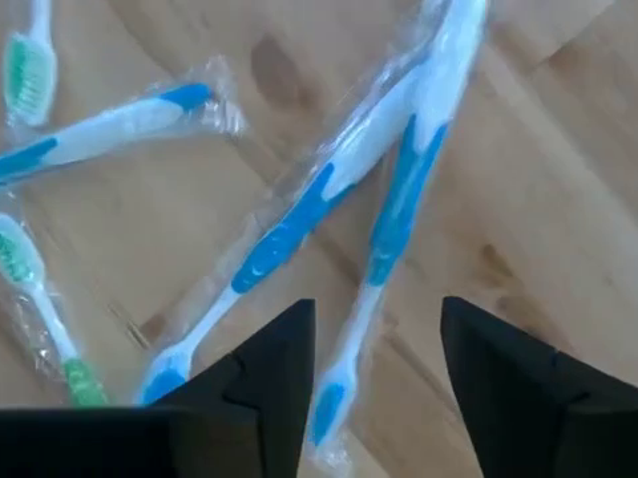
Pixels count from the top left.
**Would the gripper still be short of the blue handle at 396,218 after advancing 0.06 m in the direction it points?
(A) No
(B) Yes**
(A) No

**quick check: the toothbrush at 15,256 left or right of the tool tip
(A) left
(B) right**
(A) left

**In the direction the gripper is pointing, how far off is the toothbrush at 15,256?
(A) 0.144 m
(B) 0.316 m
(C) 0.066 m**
(C) 0.066 m

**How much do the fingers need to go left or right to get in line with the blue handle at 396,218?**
Right by 0.008 m

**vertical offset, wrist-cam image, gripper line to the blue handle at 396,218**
Up by 0.009 m

